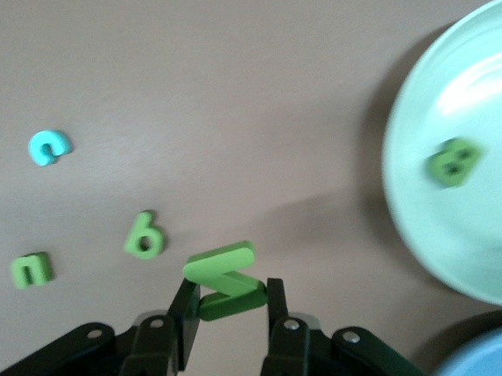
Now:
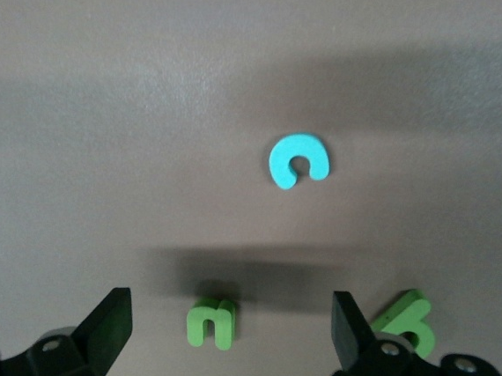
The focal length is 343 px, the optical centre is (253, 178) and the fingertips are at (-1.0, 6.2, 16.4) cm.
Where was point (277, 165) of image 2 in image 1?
[34, 152]
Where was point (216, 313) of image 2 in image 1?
[28, 259]
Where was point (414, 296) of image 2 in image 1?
[141, 212]
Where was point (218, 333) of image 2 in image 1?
[34, 274]
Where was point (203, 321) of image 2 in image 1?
[21, 268]
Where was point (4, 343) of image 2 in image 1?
out of view
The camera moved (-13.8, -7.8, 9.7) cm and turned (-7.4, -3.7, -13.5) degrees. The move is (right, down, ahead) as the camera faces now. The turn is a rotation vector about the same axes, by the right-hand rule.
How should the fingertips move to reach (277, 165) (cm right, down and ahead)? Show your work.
Match in image 1: (34, 152)
Lens distortion: small
Without the rotation = (34, 152) rotated by (7.4, 3.7, 13.5) degrees = (75, 61)
Disparity in x = 75 - 277 = -202 px
Pixels from centre = 75 - 253 = -178 px
Depth = (focal length * move right - pixels from centre * move ahead) / disparity = (343 * (-13.8) - (-178) * 9.7) / (-202) = (-4733.4 - (-1726.6)) / (-202) = -3006.8 / (-202) = 14.9 cm
Right of the camera = (x - centre x) * depth / focal length = (277 - 253) * 14.9 / 343 = 1.0 cm
Down from the camera = (y - centre y) * depth / focal length = (165 - 178) * 14.9 / 343 = -0.6 cm
Offset = (right, down, depth) - fingertips = (1.0, -0.6, 14.9) - (-1.0, 6.2, 16.4) = (2.0, -6.8, -1.5) cm
Would closing now pinch that exact spot? no
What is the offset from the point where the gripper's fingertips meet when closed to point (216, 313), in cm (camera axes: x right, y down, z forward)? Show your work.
Match in image 1: (28, 259)
Lens distortion: small
Without the rotation = (28, 259) rotated by (7.4, 3.7, 13.5) degrees = (54, 163)
Disparity in x = 54 - 216 = -162 px
Pixels from centre = 54 - 253 = -199 px
Depth = (focal length * move right - pixels from centre * move ahead) / disparity = (343 * (-13.8) - (-199) * 9.7) / (-162) = (-4733.4 - (-1930.3)) / (-162) = -2803.1 / (-162) = 17.3 cm
Right of the camera = (x - centre x) * depth / focal length = (216 - 253) * 17.3 / 343 = -1.9 cm
Down from the camera = (y - centre y) * depth / focal length = (313 - 178) * 17.3 / 343 = 6.8 cm
Offset = (right, down, depth) - fingertips = (-1.9, 6.8, 17.3) - (-1.0, 6.2, 16.4) = (-0.9, 0.6, 0.9) cm
Would closing now pinch that exact spot? maybe
